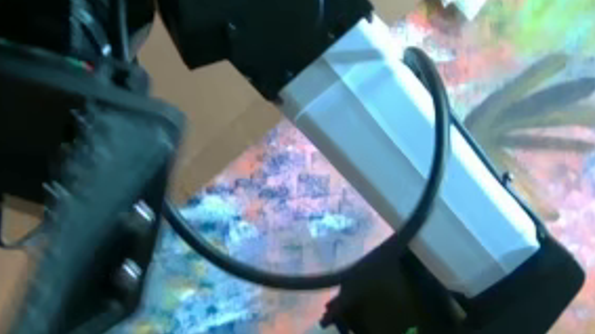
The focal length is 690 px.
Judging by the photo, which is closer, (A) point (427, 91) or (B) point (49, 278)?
(B) point (49, 278)

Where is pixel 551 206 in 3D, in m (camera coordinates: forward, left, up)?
(1.111, -0.370, -0.059)

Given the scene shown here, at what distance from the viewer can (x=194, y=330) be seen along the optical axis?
1.06 m

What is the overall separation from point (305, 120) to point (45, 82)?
15.6cm

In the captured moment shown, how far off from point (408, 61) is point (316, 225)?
2.367ft

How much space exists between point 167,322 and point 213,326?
7.3 centimetres

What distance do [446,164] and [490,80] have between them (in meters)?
0.69

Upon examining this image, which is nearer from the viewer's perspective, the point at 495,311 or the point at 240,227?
the point at 495,311

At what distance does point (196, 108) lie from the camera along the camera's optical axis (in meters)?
0.92

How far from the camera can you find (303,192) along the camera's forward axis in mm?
1014

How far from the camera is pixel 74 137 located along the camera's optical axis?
18.6cm

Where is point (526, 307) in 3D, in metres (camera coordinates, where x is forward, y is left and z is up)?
(0.396, -0.119, -0.075)

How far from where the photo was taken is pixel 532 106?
1043mm

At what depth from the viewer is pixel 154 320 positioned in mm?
1041

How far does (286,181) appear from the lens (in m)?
1.00

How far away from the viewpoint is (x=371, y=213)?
1.05 m

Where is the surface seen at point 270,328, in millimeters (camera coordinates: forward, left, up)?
(1087, 47, -253)

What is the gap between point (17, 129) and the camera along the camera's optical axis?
189 millimetres

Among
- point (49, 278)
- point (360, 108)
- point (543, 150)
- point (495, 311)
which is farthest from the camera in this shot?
point (543, 150)

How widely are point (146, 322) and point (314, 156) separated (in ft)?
1.19

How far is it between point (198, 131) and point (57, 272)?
2.583 feet

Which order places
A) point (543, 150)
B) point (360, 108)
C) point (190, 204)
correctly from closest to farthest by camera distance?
1. point (360, 108)
2. point (190, 204)
3. point (543, 150)

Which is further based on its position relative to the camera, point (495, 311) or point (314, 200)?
point (314, 200)
